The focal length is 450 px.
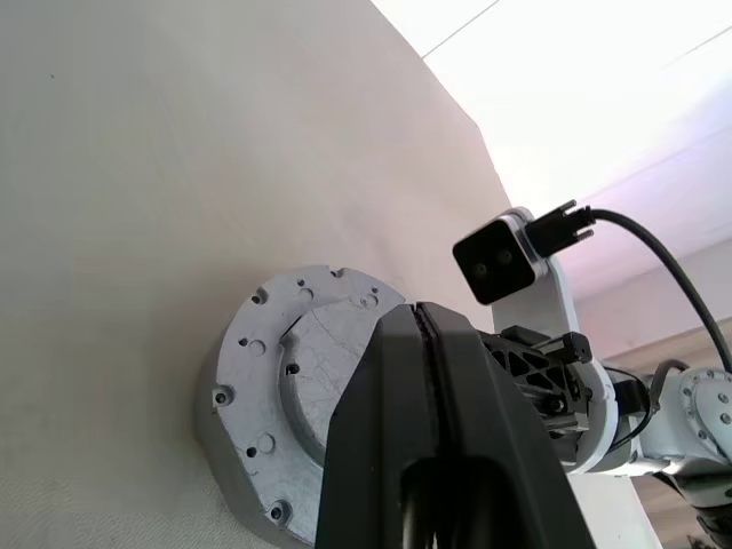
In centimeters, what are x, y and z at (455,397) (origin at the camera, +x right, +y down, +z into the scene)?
(1.3, 1.7, 6.4)

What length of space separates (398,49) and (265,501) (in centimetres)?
59.4

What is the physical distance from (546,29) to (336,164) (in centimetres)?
56.7

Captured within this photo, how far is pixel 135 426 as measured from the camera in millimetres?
143

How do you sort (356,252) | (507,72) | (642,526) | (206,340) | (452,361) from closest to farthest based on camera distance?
(452,361) → (206,340) → (356,252) → (642,526) → (507,72)

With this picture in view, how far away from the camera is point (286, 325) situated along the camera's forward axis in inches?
6.48

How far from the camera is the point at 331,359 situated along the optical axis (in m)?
0.162

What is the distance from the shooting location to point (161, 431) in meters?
0.149

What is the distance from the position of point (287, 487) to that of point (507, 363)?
0.086 meters

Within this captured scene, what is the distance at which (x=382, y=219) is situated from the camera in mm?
341

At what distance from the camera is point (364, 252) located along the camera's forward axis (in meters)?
0.299

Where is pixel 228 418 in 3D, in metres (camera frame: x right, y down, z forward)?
(-0.042, 0.043, 0.135)

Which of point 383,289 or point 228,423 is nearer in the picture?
point 228,423

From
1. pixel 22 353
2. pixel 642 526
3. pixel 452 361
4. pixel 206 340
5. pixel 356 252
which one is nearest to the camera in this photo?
pixel 452 361

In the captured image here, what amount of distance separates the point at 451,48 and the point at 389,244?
20.18 inches

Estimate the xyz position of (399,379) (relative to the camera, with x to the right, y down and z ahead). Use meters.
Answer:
(0.005, 0.015, 0.067)

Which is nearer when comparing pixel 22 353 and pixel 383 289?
pixel 22 353

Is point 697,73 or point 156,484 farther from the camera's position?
point 697,73

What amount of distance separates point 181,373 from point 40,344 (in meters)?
0.046

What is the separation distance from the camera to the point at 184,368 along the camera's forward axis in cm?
16.5

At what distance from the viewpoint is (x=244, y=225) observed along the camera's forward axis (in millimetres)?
221

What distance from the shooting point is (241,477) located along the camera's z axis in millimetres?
135

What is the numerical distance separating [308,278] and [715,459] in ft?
0.734
